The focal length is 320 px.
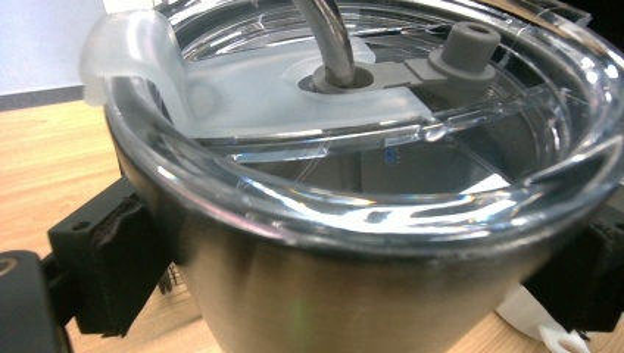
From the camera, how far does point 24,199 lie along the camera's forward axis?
289mm

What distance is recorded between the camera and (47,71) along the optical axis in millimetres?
1429

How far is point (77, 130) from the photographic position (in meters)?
0.372

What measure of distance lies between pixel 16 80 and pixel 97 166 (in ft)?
5.156

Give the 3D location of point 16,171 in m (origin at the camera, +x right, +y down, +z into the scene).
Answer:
(-0.293, -0.004, 0.315)

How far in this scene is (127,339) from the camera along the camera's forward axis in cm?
21.1

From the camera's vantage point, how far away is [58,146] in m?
0.347

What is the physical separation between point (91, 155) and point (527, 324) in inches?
17.03

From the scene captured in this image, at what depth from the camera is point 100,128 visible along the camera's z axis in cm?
37.8

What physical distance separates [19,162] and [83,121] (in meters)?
0.083

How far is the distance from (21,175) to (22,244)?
95 mm

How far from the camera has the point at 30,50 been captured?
1351mm

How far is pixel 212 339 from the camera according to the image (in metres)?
0.215

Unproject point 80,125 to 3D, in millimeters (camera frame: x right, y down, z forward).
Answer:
(-276, -60, 379)

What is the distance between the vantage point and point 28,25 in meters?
1.301

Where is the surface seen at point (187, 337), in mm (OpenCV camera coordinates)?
(-83, 110, 214)
